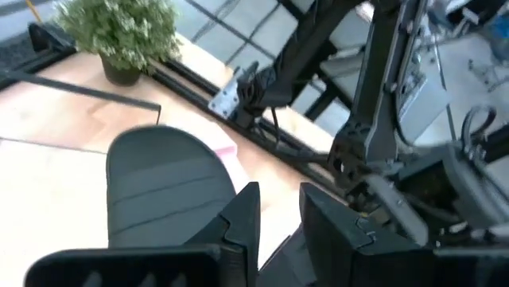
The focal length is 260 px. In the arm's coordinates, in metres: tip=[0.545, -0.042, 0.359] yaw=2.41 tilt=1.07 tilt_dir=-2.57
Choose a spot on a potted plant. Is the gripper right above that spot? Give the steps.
Potted plant: pixel (118, 32)
Spot straight below the gripper: below the image
Offset right in the image ≈ -0.155 m
Offset up in the image ≈ 0.321 m
Image right, in the arm's axes = (cos(yaw), sin(yaw)) = (cos(2.41), sin(2.41)) = (-0.744, 0.668)
Image up, in the arm's axes = (-sin(yaw), cos(yaw)) = (-0.668, -0.744)
Move = offset right × image right + offset up × image up = -0.155 × (-0.744, 0.668) + 0.321 × (-0.668, -0.744) = (-0.099, -0.342) m
New position = tip + move = (0.545, -0.042) + (-0.099, -0.342) = (0.446, -0.384) m
Length of the move = √((-0.099)² + (-0.342)²) = 0.356 m
Lined up (within 0.02 m)? 0.356 ≥ 0.02, so no
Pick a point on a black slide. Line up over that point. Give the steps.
Black slide: pixel (159, 187)
Spot straight below the gripper: below the image
Offset right in the image ≈ -0.043 m
Offset up in the image ≈ 0.041 m
Image right, in the arm's axes = (cos(yaw), sin(yaw)) = (cos(2.41), sin(2.41)) = (-0.744, 0.668)
Image up, in the arm's axes = (-sin(yaw), cos(yaw)) = (-0.668, -0.744)
Move = offset right × image right + offset up × image up = -0.043 × (-0.744, 0.668) + 0.041 × (-0.668, -0.744) = (0.005, -0.059) m
New position = tip + move = (0.545, -0.042) + (0.005, -0.059) = (0.550, -0.101) m
Length of the move = √(0.005² + (-0.059)²) = 0.059 m
Already lined up (within 0.02 m)? 0.059 ≥ 0.02, so no
